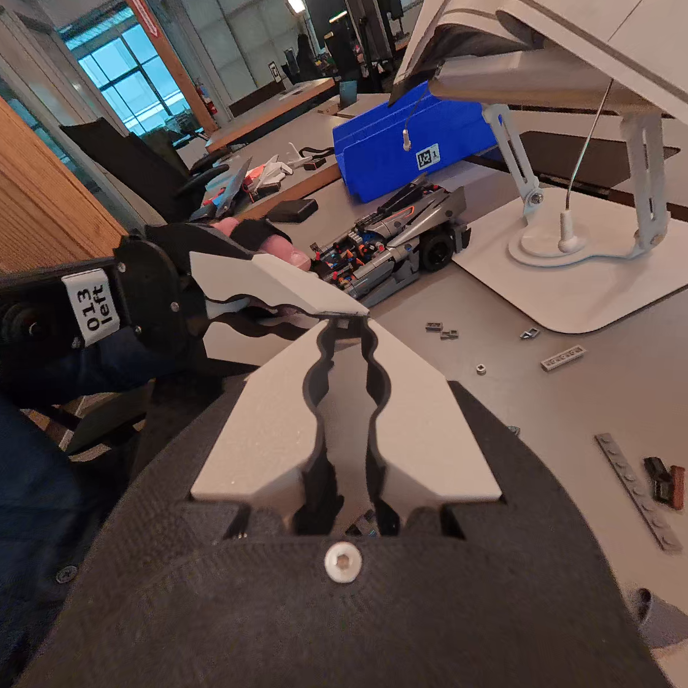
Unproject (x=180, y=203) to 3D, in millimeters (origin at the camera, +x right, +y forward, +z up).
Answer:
(-650, 1235, 557)

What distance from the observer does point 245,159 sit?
4.260 feet

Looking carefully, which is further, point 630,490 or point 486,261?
point 486,261

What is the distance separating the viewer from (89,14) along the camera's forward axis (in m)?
4.120

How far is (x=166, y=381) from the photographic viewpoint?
404 mm

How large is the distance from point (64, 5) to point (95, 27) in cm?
34.9

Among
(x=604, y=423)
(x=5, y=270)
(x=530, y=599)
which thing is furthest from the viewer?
(x=5, y=270)

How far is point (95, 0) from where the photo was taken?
13.304 ft

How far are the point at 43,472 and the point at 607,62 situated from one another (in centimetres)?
50.2

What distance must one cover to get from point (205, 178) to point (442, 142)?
3.211 ft

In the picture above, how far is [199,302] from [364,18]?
1.830 meters

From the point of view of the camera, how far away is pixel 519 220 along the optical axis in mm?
378

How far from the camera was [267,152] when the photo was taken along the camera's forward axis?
4.056 feet

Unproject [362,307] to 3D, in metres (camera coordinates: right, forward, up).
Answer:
(0.009, 0.155, 0.018)

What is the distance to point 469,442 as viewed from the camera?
0.243ft

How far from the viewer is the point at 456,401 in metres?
0.087

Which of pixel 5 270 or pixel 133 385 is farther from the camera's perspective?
pixel 5 270
